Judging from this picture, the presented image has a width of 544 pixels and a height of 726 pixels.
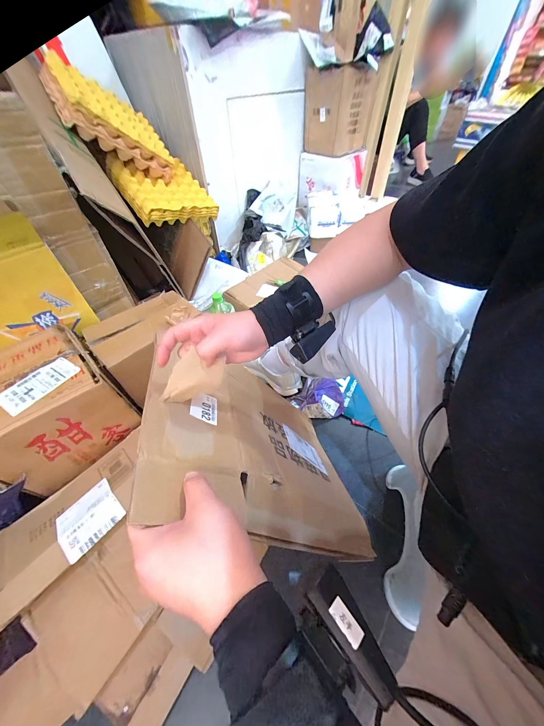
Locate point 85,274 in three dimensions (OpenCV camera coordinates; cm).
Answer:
(-51.7, -24.4, 68.6)

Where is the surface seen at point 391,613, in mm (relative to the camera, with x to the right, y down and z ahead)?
(233, 491, 485)

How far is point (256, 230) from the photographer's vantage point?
1.202m

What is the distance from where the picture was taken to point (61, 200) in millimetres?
605

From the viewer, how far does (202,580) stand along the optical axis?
6.28 inches

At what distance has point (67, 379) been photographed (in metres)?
0.521

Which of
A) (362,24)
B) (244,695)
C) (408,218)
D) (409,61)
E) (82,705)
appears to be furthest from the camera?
(409,61)

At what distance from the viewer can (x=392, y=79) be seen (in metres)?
1.096

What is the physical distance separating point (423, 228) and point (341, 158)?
1.149 m

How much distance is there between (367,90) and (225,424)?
1430mm

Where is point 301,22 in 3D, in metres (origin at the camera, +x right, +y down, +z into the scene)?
(0.120, -1.367, 0.997)

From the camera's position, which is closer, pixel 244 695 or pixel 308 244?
pixel 244 695

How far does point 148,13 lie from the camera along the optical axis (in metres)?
1.125

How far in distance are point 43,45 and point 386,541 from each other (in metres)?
1.765

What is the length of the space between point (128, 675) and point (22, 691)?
0.175m

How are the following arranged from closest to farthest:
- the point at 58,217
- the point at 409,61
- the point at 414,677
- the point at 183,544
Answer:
the point at 183,544 < the point at 414,677 < the point at 58,217 < the point at 409,61

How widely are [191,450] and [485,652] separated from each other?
0.343 m

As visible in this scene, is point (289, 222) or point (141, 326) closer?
point (141, 326)

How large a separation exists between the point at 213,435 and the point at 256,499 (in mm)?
94

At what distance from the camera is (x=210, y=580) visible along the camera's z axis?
159mm

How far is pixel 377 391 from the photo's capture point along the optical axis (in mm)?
418

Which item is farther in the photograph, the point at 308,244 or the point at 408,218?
the point at 308,244

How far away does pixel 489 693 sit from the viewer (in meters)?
0.205
